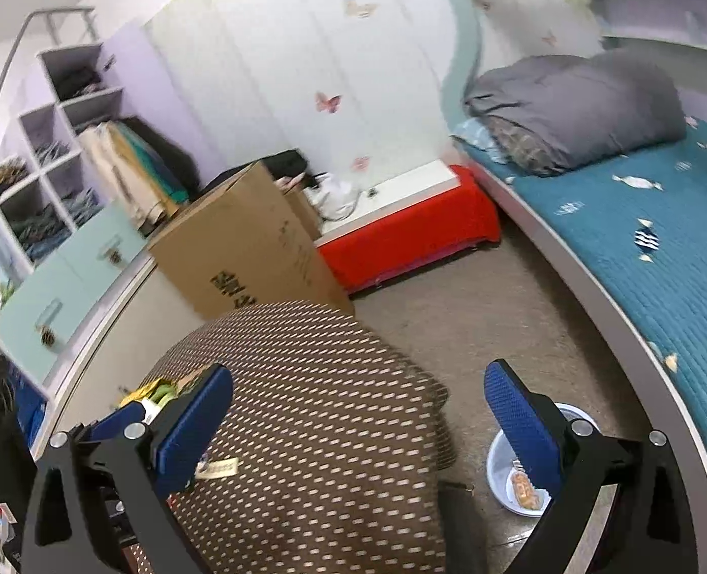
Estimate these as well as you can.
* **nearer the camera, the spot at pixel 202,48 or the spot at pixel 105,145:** the spot at pixel 105,145
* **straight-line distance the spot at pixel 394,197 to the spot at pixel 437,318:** 546 mm
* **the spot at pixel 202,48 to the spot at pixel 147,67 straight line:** 312 mm
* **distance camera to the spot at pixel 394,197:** 1316 mm
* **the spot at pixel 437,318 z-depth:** 1236 mm
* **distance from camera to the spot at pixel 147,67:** 1022 mm
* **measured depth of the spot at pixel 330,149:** 1433 mm
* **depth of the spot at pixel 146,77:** 1052 mm
